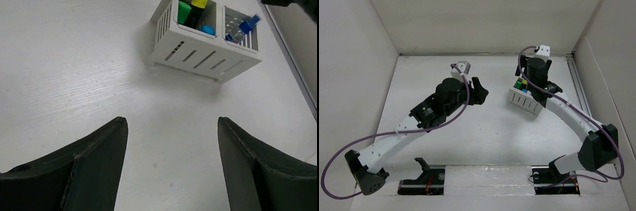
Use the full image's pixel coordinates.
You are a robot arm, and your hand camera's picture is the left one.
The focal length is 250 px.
Is the gripper going to be short of the blue-tipped pen near (246, 24) even after moving 18 centimetres in the direction it points?
yes
How deep is the box near (192, 56) relative to the fingertips, in the gripper's pointing direction? I need it in cm.
26.3 centimetres or so.
Which way is the box near (192, 56) from the gripper, left or right?
right
